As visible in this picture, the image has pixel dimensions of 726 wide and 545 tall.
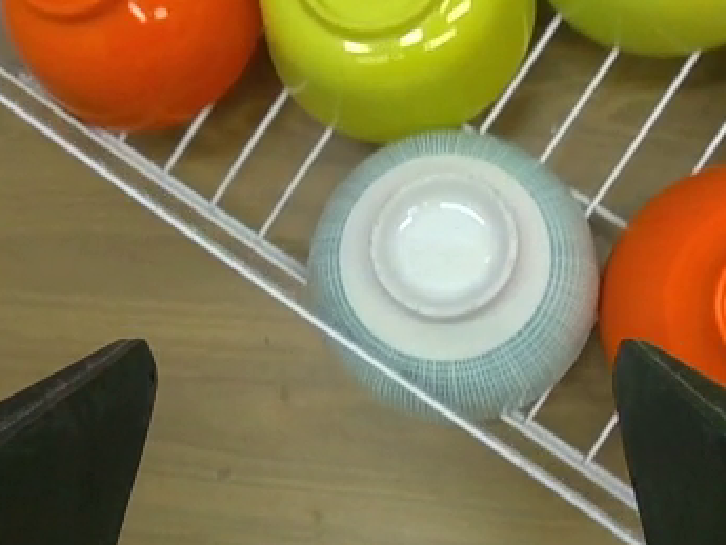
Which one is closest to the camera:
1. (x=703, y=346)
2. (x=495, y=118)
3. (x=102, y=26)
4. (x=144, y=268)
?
(x=703, y=346)

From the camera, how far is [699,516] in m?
0.10

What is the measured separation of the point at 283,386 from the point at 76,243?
129 millimetres

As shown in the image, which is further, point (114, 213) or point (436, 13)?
point (114, 213)

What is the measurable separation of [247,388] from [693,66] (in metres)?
0.25

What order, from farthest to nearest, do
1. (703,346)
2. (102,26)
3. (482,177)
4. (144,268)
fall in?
(144,268) > (102,26) > (482,177) > (703,346)

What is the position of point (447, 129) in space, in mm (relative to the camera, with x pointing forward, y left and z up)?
(334, -35, 59)

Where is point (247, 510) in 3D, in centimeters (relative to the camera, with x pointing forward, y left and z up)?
(38.8, 5.3, -11.0)

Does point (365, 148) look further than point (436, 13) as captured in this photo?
Yes

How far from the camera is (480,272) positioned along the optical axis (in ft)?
0.86

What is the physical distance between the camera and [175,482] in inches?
15.64

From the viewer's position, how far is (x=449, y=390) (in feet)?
0.93

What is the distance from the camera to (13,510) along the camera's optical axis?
0.10m

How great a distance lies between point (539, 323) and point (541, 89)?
0.462 ft

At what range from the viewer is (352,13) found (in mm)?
296

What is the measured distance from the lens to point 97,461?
12.9 cm

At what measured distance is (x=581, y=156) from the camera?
365 millimetres

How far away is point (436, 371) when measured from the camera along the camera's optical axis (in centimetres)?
27.8

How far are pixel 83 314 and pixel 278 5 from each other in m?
0.19

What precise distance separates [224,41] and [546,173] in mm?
142

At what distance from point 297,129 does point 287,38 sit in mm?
90

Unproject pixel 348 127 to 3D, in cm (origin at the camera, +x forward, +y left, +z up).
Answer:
(33.5, 0.6, 5.9)

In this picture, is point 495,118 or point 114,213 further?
point 114,213
